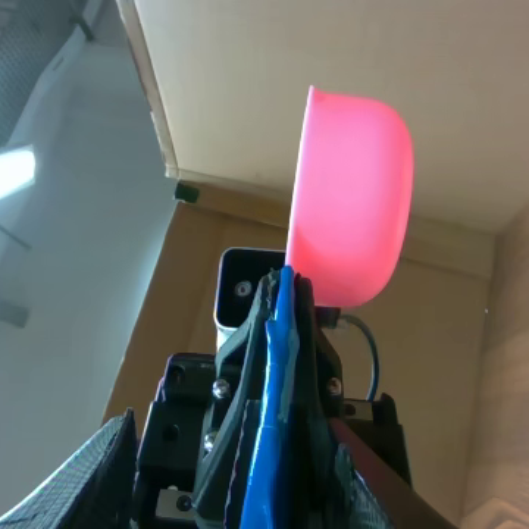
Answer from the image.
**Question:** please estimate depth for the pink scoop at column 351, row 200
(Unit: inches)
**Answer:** 5.5

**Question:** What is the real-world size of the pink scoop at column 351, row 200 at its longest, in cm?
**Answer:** 6.6

